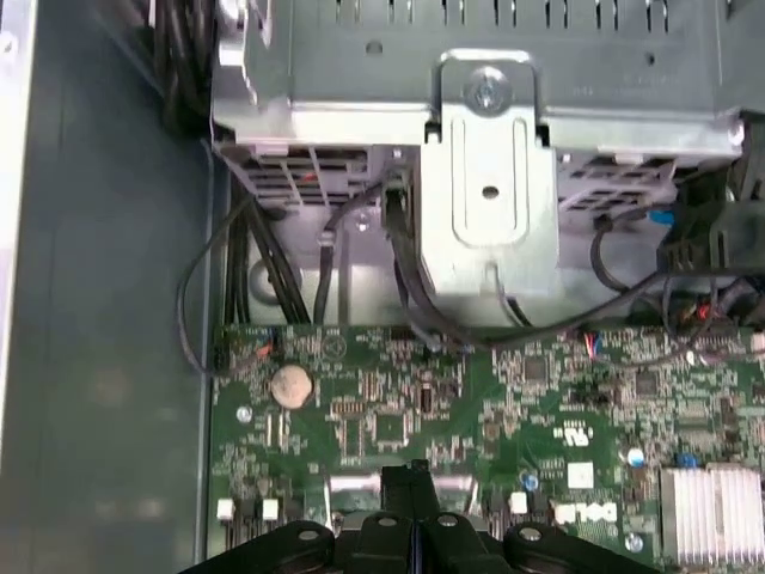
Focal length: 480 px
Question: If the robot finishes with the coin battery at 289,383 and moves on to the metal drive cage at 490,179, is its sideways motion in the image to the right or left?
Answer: right

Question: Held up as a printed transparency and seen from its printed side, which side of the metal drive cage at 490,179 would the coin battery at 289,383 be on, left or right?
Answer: left

